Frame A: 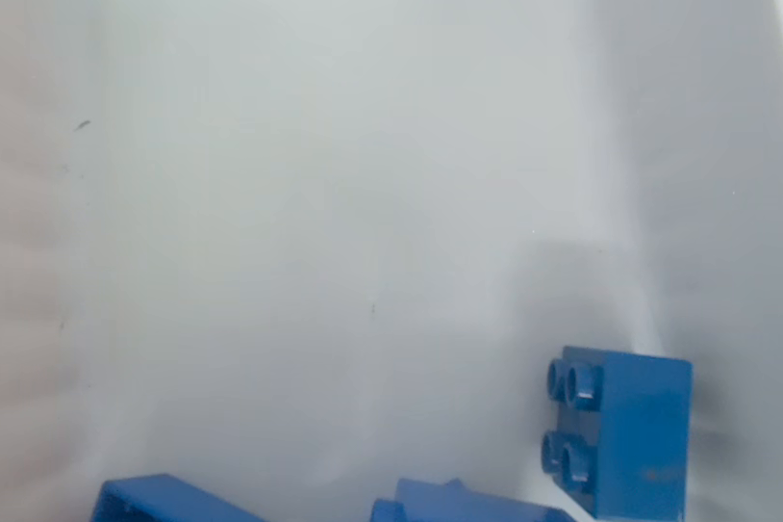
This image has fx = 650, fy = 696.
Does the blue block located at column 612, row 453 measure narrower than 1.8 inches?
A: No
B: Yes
B: Yes

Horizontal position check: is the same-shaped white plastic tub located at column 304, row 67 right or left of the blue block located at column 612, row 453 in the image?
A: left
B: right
A: left

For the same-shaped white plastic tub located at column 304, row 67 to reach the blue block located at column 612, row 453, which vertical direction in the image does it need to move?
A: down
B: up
A: down

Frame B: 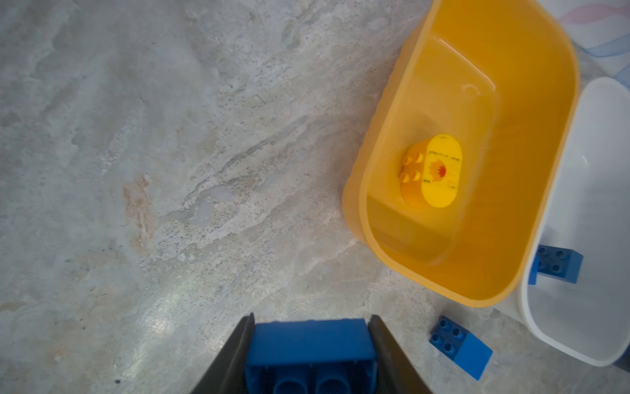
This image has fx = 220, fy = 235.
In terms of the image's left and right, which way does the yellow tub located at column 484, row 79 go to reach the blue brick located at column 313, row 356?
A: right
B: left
B: left

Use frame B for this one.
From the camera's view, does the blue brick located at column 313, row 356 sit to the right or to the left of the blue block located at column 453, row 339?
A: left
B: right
A: left

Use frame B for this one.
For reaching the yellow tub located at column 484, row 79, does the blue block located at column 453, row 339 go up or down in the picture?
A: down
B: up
B: up

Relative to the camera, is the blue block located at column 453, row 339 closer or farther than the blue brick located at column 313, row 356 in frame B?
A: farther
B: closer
A: farther

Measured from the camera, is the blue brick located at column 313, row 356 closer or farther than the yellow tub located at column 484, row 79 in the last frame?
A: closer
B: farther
A: closer

